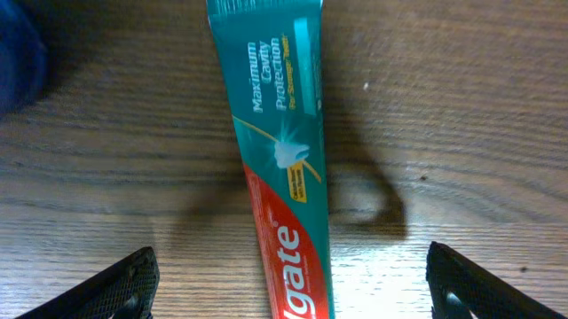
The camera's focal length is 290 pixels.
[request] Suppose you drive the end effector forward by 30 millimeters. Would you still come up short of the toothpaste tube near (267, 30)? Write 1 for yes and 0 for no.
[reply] 0
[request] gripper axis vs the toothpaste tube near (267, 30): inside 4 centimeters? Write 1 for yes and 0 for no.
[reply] 0
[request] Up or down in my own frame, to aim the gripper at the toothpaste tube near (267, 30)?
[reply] up
